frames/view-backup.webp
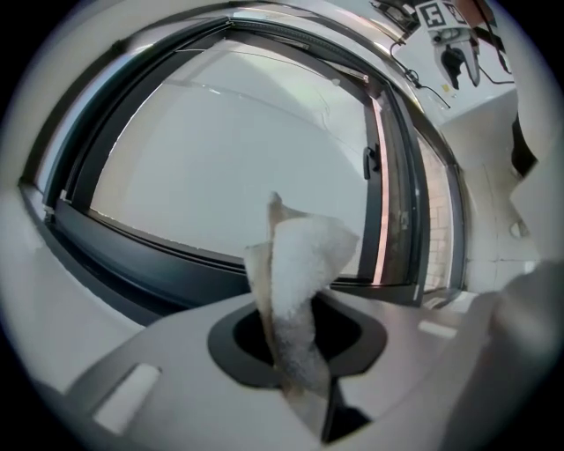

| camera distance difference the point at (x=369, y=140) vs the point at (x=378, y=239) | 7.4 centimetres |
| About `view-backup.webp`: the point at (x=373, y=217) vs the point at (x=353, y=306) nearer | the point at (x=353, y=306) |
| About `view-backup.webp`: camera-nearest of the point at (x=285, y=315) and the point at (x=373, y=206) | the point at (x=285, y=315) |
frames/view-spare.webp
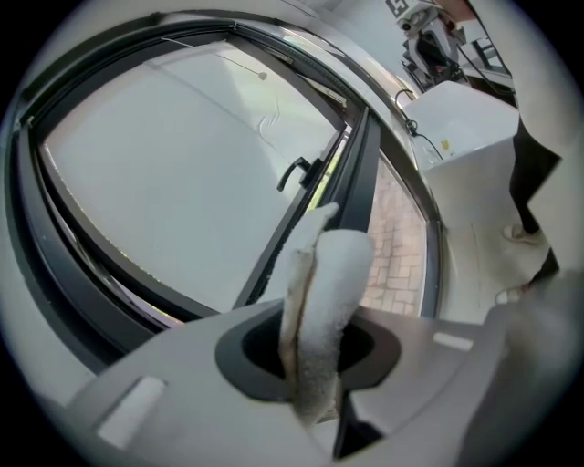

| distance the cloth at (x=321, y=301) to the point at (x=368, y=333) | 3.0 centimetres |
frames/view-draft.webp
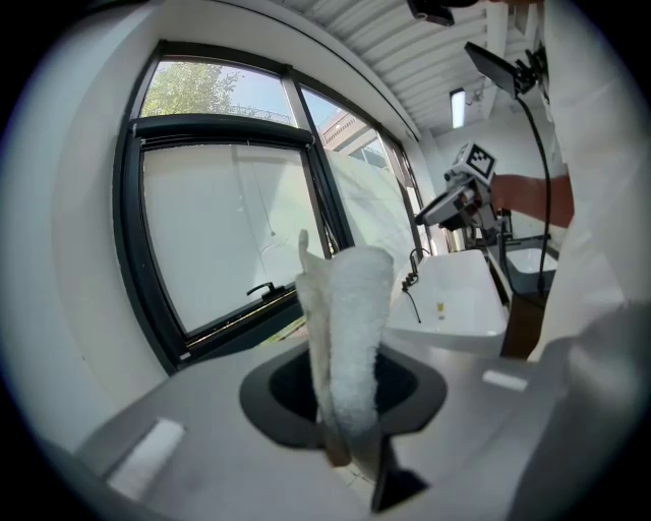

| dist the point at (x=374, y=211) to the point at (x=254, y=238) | 99.2 centimetres |
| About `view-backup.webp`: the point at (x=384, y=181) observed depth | 31.7 centimetres |
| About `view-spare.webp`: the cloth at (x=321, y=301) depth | 7.4 centimetres |
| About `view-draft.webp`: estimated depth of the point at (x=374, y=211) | 124.2 centimetres |
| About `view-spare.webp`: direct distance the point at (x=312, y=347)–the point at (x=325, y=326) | 1.7 centimetres |
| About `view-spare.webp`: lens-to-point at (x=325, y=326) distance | 7.1 centimetres |
